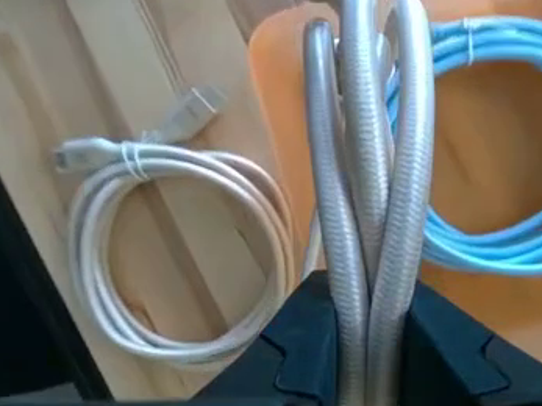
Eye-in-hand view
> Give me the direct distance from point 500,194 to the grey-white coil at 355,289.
22.5 centimeters
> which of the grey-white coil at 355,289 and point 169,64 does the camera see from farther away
point 169,64
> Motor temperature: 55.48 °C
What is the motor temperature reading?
The motor temperature reading is 55.48 °C.
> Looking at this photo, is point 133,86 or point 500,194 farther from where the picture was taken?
point 133,86
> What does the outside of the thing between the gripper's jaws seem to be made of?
It seems to be covered in a silvery braided mesh.
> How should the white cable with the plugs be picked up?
Grip it around the bundled loops rather than pulling on its plugs.
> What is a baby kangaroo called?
A joey
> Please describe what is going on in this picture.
A dark gripper is holding several strands of a silvery, braided cable or hose. Behind it, a white cable with plugs lies coiled on a pale tan surface, and a light blue cable is coiled over an orange-brown area.
